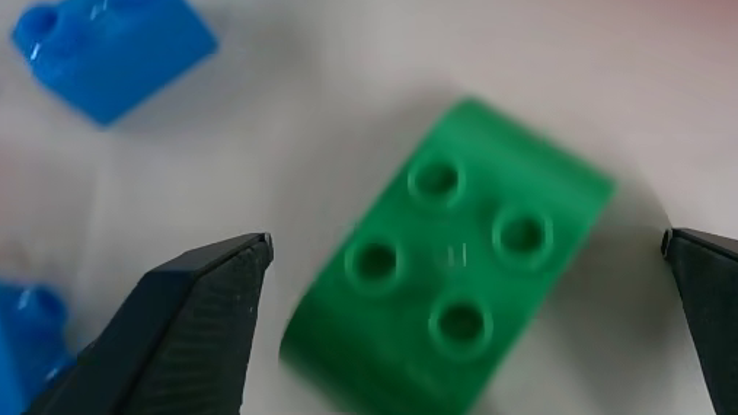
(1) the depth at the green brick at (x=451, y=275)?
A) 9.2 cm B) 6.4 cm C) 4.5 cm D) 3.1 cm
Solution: A
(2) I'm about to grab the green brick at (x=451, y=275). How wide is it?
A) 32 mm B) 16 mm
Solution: A
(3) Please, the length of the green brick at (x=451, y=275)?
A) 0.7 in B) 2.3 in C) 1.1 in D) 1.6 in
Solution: B
